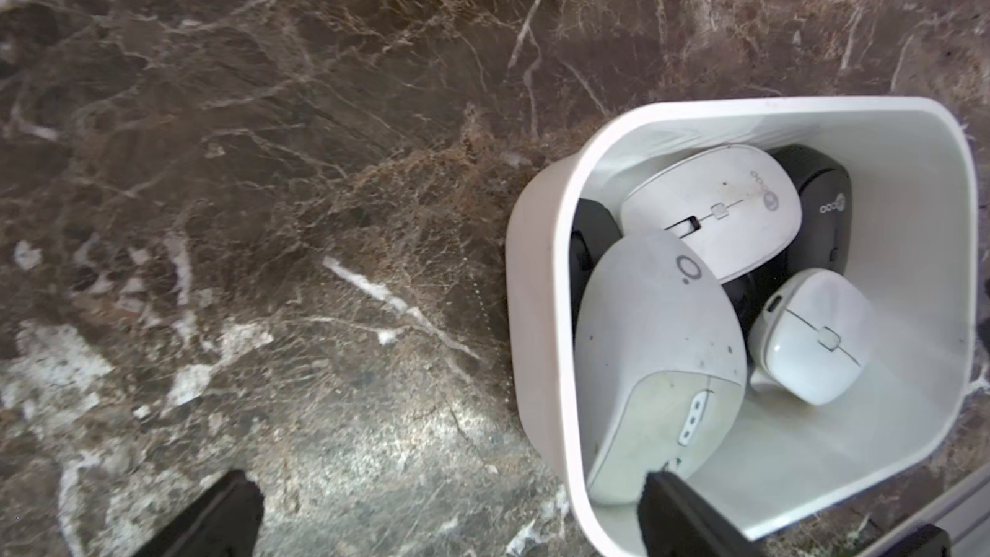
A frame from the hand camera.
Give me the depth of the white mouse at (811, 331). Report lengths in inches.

approx. 8.0 inches

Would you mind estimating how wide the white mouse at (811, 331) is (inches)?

approx. 2.4 inches

